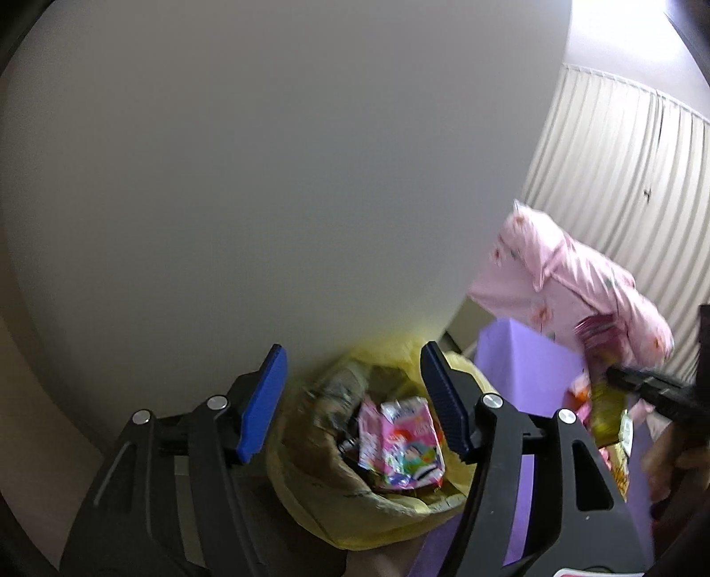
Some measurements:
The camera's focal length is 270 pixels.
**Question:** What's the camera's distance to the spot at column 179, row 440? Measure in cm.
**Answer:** Estimated at 6.0 centimetres.

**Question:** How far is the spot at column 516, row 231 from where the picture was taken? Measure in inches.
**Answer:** The camera is 32.6 inches from the spot at column 516, row 231.

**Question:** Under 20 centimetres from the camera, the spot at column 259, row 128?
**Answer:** yep

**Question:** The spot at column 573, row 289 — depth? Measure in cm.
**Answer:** I'd estimate 68.0 centimetres.

